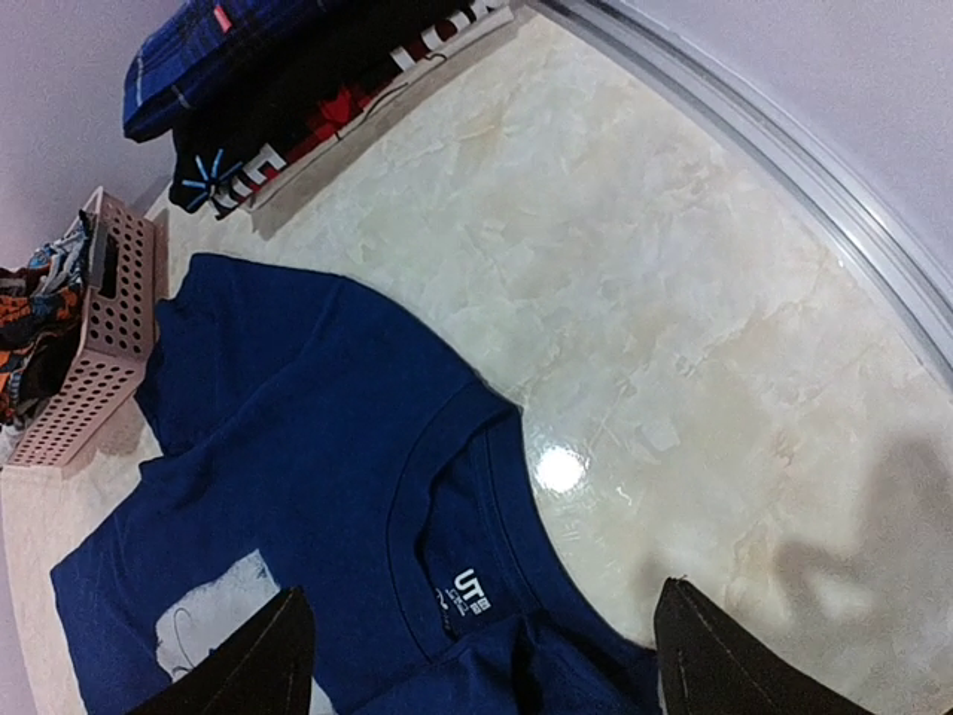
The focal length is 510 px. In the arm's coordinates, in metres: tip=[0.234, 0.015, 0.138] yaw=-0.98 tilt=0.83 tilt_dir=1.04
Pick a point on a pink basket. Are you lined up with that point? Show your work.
Pink basket: at (116, 338)
Spot straight below the gripper: (612, 553)
Gap right in the picture: about -0.387 m
Gap up in the picture: about 0.151 m
Picture right, in the arm's axes = (cos(yaw), sin(yaw)) = (cos(-0.98), sin(-0.98)) = (0.557, -0.830)
Picture up, in the arm's axes = (-sin(yaw), cos(yaw)) = (0.830, 0.557)
Move = gap right * picture right + gap up * picture up = -0.387 * (0.557, -0.830) + 0.151 * (0.830, 0.557) = (-0.090, 0.405) m
Target = tip + move = (0.234, 0.015) + (-0.090, 0.405) = (0.144, 0.420) m
Length of the move = sqrt((-0.090)^2 + 0.405^2) = 0.415 m
Lined up (within 0.02 m)? 0.415 >= 0.02, so no
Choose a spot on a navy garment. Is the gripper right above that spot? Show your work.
Navy garment: at (338, 450)
Spot straight below the gripper: (612, 553)
Gap right in the picture: about -0.149 m
Gap up in the picture: about 0.056 m
Picture right, in the arm's axes = (cos(yaw), sin(yaw)) = (cos(-0.98), sin(-0.98)) = (0.557, -0.830)
Picture up, in the arm's axes = (-sin(yaw), cos(yaw)) = (0.830, 0.557)
Move = gap right * picture right + gap up * picture up = -0.149 * (0.557, -0.830) + 0.056 * (0.830, 0.557) = (-0.037, 0.155) m
Target = tip + move = (0.234, 0.015) + (-0.037, 0.155) = (0.197, 0.170) m
Length of the move = sqrt((-0.037)^2 + 0.155^2) = 0.159 m
Lined up (within 0.02 m)? 0.159 >= 0.02, so no
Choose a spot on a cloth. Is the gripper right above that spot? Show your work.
Cloth: at (224, 134)
Spot straight below the gripper: (612, 553)
Gap right in the picture: about -0.207 m
Gap up in the picture: about 0.255 m
Picture right, in the arm's axes = (cos(yaw), sin(yaw)) = (cos(-0.98), sin(-0.98)) = (0.557, -0.830)
Picture up, in the arm's axes = (-sin(yaw), cos(yaw)) = (0.830, 0.557)
Move = gap right * picture right + gap up * picture up = -0.207 * (0.557, -0.830) + 0.255 * (0.830, 0.557) = (0.096, 0.314) m
Target = tip + move = (0.234, 0.015) + (0.096, 0.314) = (0.330, 0.329) m
Length of the move = sqrt(0.096^2 + 0.314^2) = 0.328 m
Lined up (within 0.02 m)? 0.328 >= 0.02, so no
